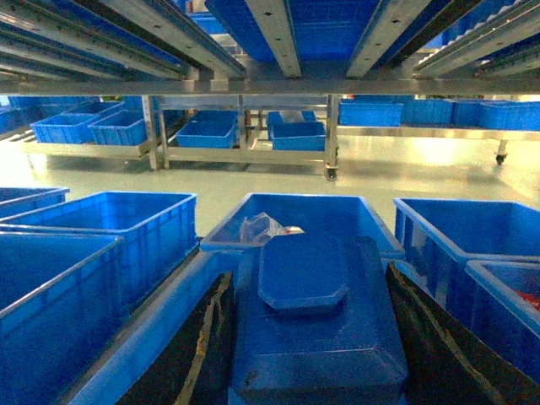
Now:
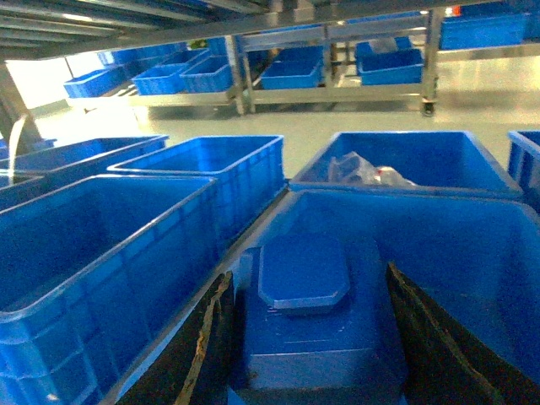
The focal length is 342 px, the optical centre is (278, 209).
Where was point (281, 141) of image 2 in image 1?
[194, 199]
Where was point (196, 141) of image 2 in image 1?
[102, 196]
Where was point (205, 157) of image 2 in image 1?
[111, 213]
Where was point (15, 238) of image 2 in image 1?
out of view
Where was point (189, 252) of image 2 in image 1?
[85, 320]
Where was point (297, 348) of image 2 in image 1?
moved
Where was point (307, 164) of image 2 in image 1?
[219, 224]
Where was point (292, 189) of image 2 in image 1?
[203, 249]
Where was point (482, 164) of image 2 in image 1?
[374, 227]
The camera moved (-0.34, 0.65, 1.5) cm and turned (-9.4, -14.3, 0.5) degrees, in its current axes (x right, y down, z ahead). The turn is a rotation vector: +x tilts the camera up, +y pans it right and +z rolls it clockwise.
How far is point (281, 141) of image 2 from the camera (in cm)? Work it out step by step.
In image 1: (194, 199)
Lens distortion: small
With the camera's turn undone = (194, 199) rotated by (9.4, 14.3, -0.5) degrees = (280, 143)
Disparity in y = 143 - 141 = 2 px, too small to triangulate
Estimated depth ≈ 101.3 cm
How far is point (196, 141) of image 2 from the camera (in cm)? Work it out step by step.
In image 1: (102, 196)
Lens distortion: small
With the camera's turn undone = (102, 196) rotated by (9.4, 14.3, -0.5) degrees = (197, 143)
Disparity in y = 143 - 141 = 2 px, too small to triangulate
Estimated depth ≈ 109.9 cm
